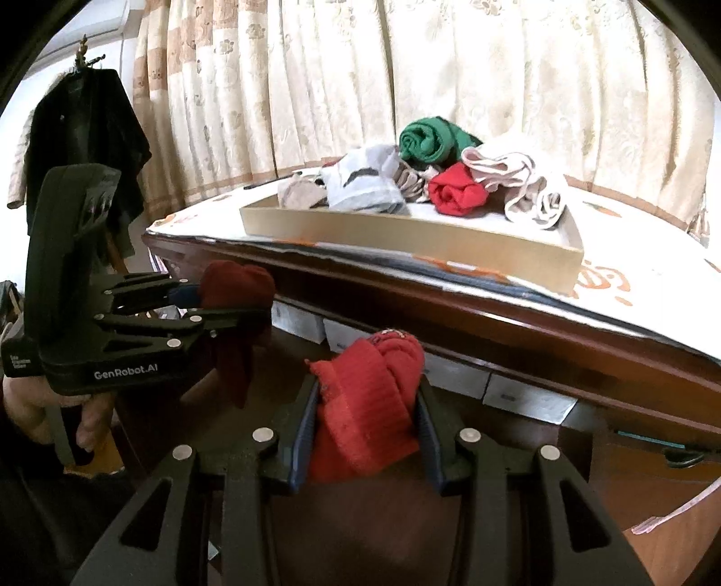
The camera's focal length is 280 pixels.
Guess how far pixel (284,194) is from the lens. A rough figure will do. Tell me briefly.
Pixel (284,194) lies at roughly 267 mm from the camera.
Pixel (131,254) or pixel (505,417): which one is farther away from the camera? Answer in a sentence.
Measured from the camera, the farther of pixel (131,254) and pixel (505,417) is pixel (131,254).
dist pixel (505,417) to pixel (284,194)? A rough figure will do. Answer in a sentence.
Taking depth into account, pixel (505,417) and pixel (284,194) are 322 mm apart.
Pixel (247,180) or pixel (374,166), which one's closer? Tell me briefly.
Depth-wise, of pixel (374,166) and pixel (247,180), the nearer is pixel (374,166).
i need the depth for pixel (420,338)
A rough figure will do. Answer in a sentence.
As far as I can tell, pixel (420,338) is 189 mm from the camera.
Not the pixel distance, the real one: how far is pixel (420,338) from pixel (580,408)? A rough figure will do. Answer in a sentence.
The actual distance between pixel (420,338) and pixel (580,408) is close to 172 mm.
